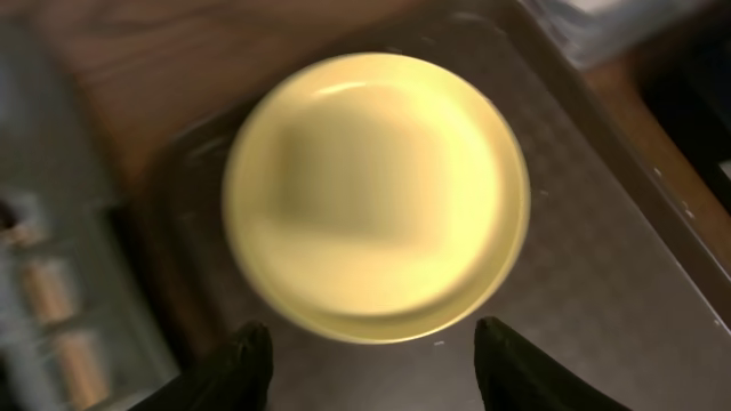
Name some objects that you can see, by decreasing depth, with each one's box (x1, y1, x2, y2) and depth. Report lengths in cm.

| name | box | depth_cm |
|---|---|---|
| clear plastic container | [521, 0, 715, 68] | 26.7 |
| yellow plate | [223, 54, 530, 344] | 24.7 |
| dark brown tray | [151, 0, 731, 410] | 23.6 |
| black plastic object | [0, 21, 177, 411] | 23.4 |
| black plastic object | [643, 30, 731, 213] | 23.3 |

